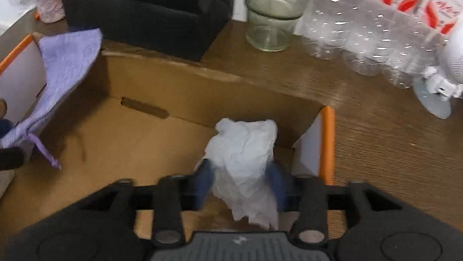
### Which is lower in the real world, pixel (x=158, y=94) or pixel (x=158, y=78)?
Pixel (x=158, y=94)

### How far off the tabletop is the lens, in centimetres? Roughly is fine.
Roughly 20cm

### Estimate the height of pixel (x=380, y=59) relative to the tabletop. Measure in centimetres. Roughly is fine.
Roughly 2cm

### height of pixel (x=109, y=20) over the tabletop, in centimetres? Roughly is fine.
Roughly 3cm

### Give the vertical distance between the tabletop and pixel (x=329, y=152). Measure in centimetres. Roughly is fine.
Roughly 7cm

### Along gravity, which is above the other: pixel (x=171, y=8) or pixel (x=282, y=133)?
Pixel (x=171, y=8)

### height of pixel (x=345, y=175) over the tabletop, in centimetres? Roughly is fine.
Roughly 0cm

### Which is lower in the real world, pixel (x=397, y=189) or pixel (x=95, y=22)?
Pixel (x=397, y=189)

